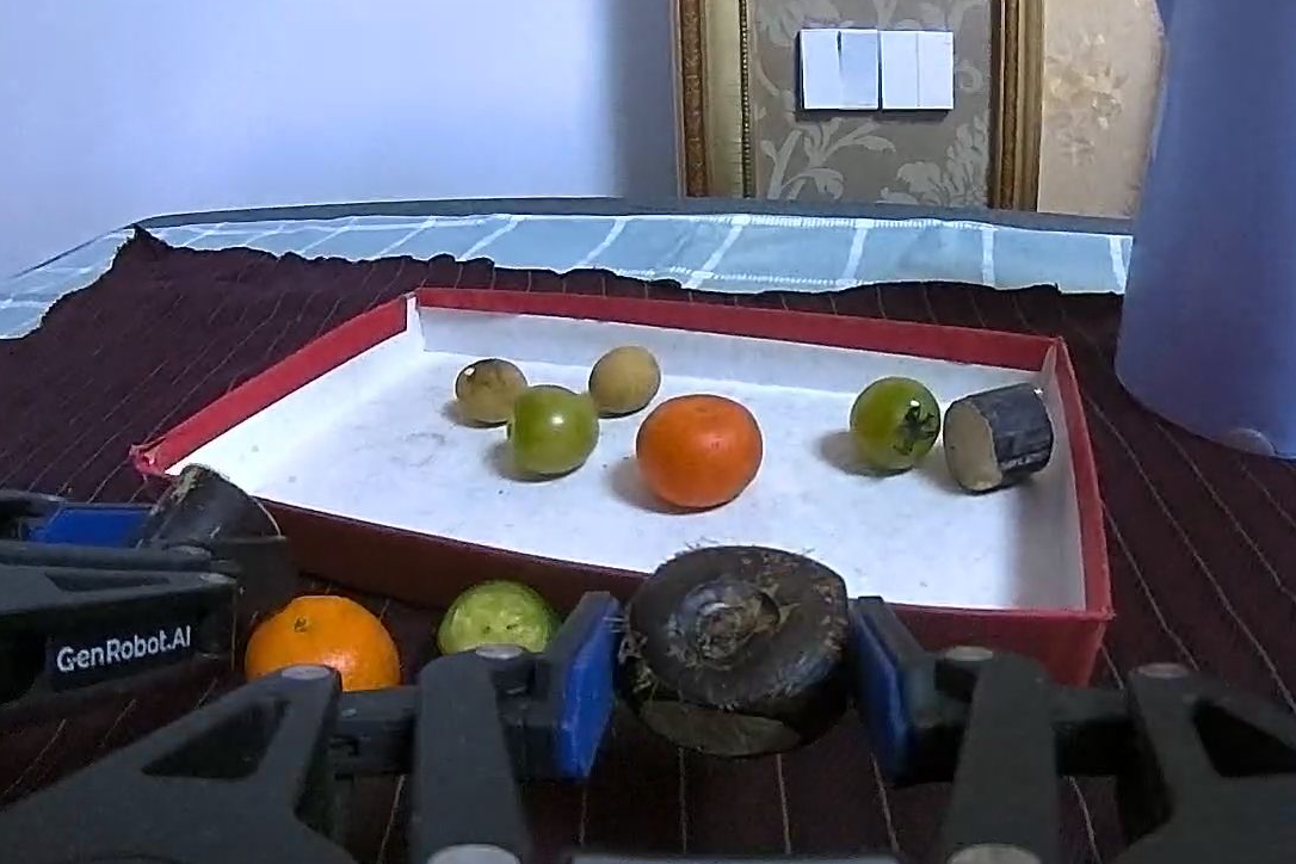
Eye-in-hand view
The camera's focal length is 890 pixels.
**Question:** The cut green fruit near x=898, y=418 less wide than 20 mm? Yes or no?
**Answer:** No.

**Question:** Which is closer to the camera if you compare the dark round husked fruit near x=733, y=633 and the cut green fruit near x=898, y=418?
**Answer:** The dark round husked fruit.

